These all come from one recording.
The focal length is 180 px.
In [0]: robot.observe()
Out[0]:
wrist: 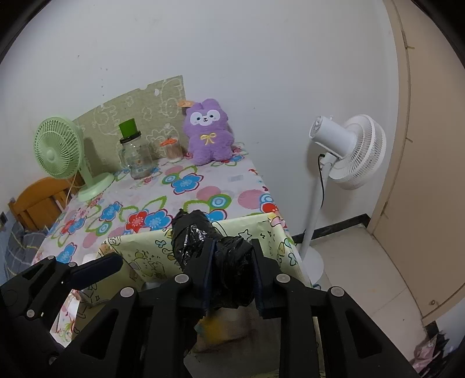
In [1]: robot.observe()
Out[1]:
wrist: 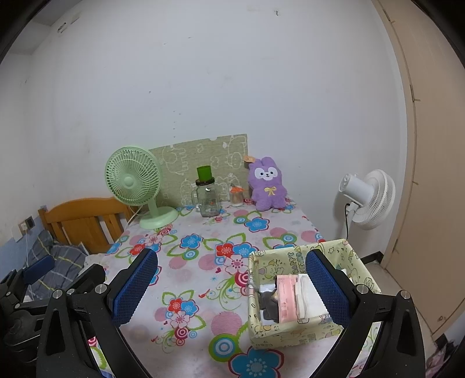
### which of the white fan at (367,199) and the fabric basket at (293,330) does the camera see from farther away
The white fan.

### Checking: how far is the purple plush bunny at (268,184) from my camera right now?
25.9in.

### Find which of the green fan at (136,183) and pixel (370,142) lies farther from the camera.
Pixel (370,142).

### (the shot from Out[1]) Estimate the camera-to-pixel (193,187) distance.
30.8in.

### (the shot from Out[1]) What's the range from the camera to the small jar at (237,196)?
28.1in.

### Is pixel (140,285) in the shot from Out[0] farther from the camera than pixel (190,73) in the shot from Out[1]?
No.

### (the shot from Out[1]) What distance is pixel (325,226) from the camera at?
34.9in.

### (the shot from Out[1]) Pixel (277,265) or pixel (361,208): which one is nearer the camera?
Pixel (277,265).

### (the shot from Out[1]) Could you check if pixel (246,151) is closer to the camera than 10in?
No.

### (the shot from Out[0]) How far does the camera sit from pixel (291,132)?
25.2in.

